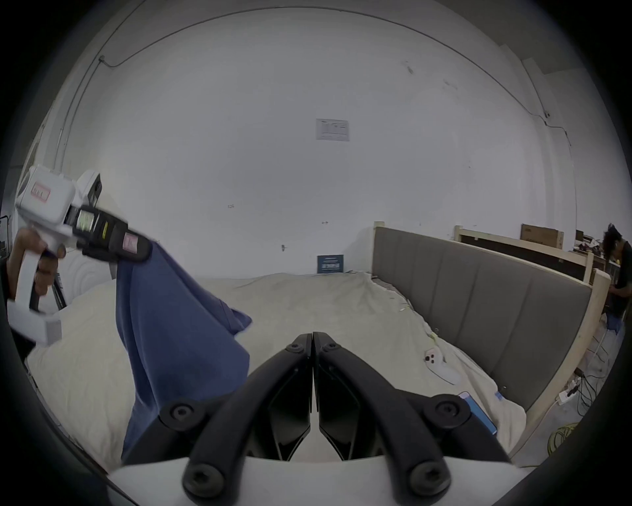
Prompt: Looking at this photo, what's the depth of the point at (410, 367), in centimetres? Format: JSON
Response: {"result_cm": 40}

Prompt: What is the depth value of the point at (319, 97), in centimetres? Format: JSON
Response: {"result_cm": 100}

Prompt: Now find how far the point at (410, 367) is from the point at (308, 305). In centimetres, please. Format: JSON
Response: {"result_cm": 47}

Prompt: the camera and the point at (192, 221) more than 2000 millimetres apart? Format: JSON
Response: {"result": false}

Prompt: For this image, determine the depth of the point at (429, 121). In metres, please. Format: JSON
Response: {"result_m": 1.09}

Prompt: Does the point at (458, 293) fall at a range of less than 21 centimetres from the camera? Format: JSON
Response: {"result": false}

